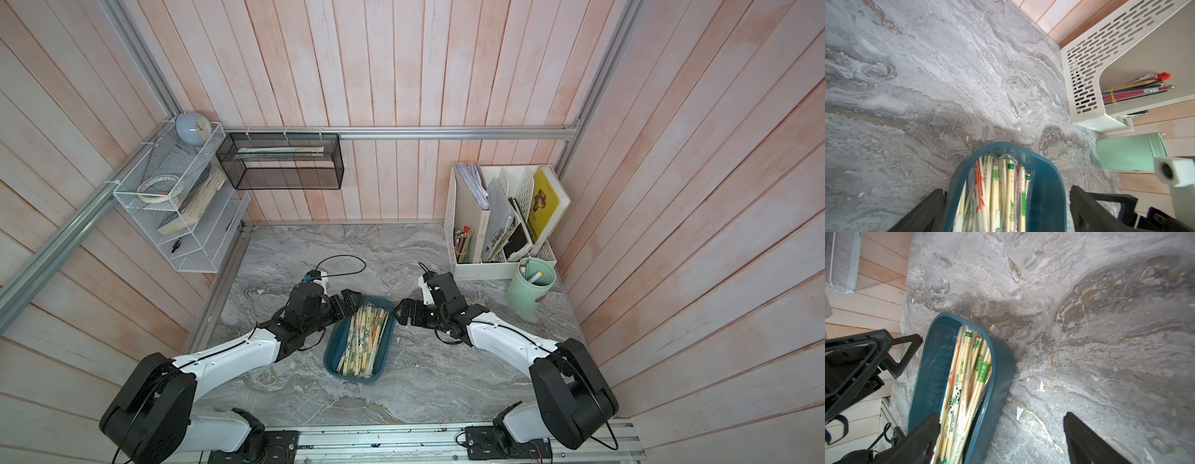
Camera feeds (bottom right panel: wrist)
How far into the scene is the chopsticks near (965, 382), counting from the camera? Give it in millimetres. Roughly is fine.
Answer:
217mm
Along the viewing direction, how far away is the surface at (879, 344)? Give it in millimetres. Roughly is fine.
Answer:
138mm
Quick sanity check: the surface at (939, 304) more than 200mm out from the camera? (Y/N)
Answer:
Y
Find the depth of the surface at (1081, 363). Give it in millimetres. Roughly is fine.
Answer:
146mm
